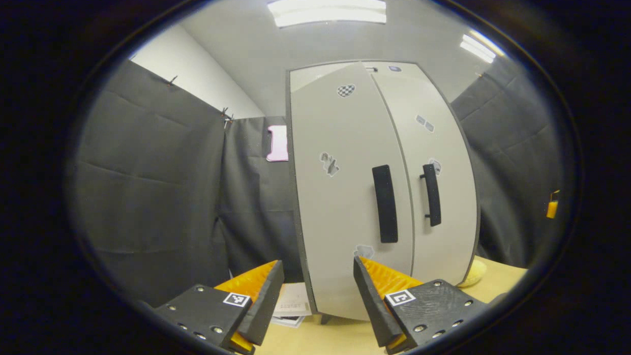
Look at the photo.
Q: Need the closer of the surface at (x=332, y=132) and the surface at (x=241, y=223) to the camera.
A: the surface at (x=332, y=132)
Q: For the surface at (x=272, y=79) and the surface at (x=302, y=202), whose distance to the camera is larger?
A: the surface at (x=272, y=79)
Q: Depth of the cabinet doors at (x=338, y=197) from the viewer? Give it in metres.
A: 0.34 m
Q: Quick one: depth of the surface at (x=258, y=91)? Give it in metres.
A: 2.20 m
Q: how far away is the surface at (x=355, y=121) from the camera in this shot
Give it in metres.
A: 0.34 m
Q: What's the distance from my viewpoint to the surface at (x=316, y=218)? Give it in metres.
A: 0.37 m
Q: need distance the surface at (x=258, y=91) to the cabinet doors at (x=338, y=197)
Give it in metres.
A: 2.66 m
